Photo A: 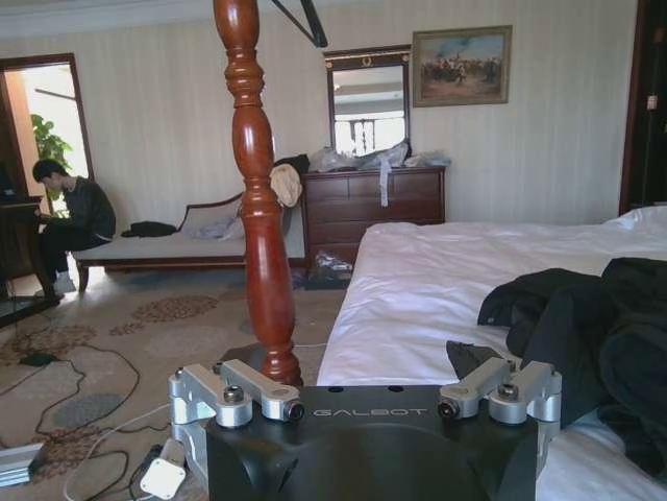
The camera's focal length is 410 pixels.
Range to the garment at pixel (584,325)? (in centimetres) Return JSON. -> {"value_cm": 46}
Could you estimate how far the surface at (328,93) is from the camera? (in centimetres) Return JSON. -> {"value_cm": 363}
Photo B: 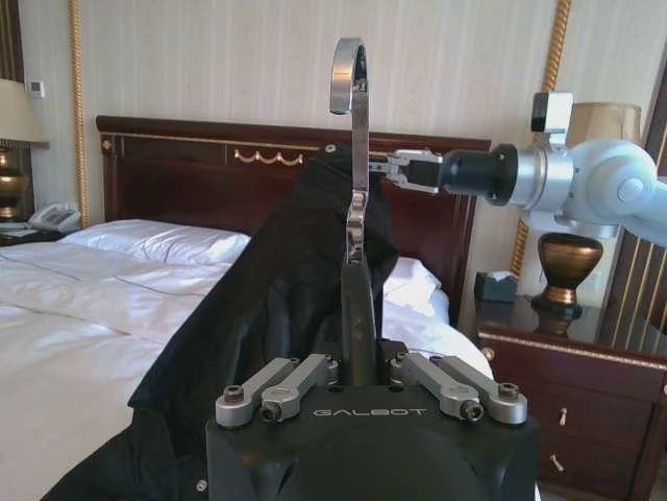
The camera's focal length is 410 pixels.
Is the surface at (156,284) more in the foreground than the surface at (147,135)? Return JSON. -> {"value": true}
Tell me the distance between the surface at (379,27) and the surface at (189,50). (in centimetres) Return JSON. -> {"value_cm": 95}
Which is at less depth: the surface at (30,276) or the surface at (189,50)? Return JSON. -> {"value": "surface at (30,276)"}
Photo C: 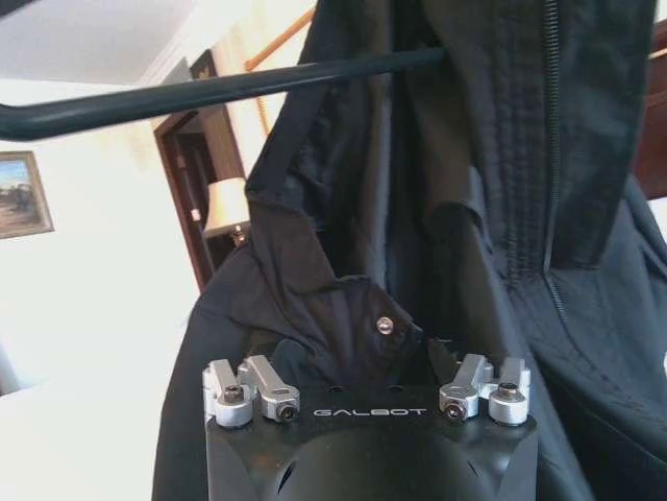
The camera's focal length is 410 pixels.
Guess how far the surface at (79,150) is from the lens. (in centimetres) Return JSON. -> {"value_cm": 331}
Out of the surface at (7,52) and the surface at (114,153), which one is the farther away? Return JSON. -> {"value": "surface at (114,153)"}
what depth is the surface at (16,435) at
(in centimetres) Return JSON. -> {"value_cm": 86}
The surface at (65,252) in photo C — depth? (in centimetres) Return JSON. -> {"value_cm": 314}
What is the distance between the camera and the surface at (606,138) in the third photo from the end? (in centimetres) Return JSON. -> {"value_cm": 352}
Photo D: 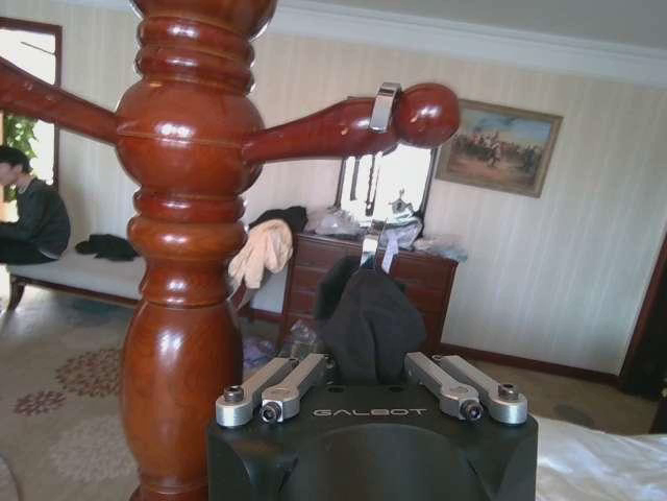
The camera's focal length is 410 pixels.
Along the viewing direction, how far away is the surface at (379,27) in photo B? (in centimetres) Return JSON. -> {"value_cm": 176}
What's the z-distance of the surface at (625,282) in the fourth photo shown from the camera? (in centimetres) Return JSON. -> {"value_cm": 322}
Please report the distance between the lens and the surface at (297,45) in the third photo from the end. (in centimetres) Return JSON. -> {"value_cm": 187}
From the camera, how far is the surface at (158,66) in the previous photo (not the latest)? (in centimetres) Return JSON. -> {"value_cm": 331}
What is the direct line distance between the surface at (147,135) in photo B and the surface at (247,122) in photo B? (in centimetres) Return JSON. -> {"value_cm": 54}
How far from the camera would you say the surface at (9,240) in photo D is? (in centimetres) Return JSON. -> {"value_cm": 271}
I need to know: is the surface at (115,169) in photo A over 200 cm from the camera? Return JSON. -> {"value": true}
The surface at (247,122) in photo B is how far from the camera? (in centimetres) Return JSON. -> {"value_cm": 200}
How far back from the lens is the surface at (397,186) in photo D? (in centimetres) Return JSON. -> {"value_cm": 321}
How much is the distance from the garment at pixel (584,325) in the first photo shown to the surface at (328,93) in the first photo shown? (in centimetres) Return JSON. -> {"value_cm": 354}
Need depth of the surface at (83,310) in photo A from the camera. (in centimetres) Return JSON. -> {"value_cm": 299}
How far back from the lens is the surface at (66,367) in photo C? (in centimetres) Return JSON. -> {"value_cm": 304}
